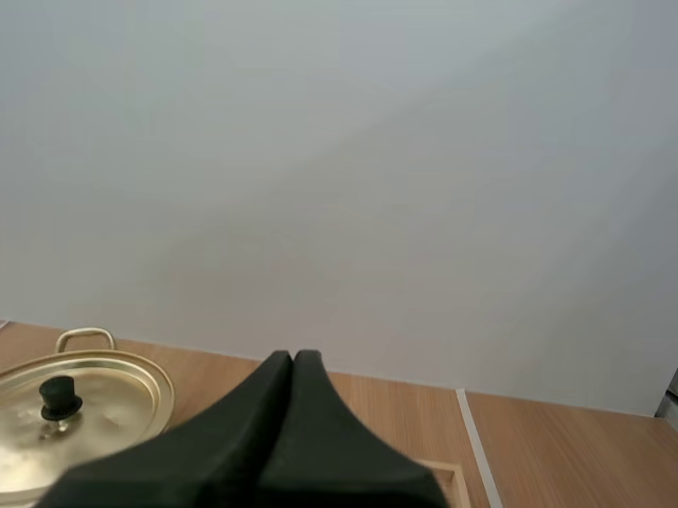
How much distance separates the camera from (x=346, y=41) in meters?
0.412

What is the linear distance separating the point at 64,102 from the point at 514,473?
0.624 meters

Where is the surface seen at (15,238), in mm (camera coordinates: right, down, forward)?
(-410, -25, 511)

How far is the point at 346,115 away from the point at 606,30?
0.265m

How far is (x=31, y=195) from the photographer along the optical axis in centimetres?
48.9

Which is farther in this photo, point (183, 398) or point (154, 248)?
point (154, 248)

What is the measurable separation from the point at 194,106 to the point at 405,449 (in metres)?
0.430

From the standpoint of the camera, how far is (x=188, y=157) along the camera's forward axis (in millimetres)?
462

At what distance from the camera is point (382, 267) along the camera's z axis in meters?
0.491

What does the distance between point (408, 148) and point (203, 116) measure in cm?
22.5

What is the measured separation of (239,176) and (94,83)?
18.2 centimetres

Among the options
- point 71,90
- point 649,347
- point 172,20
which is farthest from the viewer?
point 649,347

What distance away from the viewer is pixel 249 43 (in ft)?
1.371

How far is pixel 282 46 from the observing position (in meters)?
0.417

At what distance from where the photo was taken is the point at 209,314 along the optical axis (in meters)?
0.529

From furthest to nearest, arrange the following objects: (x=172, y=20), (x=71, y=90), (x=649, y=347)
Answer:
(x=649, y=347), (x=71, y=90), (x=172, y=20)

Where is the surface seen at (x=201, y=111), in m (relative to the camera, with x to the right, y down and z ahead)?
(-0.152, -0.159, 0.444)

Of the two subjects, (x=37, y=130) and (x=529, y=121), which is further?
(x=37, y=130)

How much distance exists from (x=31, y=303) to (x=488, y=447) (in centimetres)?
60.2

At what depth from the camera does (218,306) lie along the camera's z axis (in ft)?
1.717

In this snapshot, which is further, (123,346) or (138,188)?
(123,346)

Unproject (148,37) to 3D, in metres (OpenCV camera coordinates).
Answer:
(-0.200, -0.229, 0.421)

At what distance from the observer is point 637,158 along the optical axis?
1.421 feet
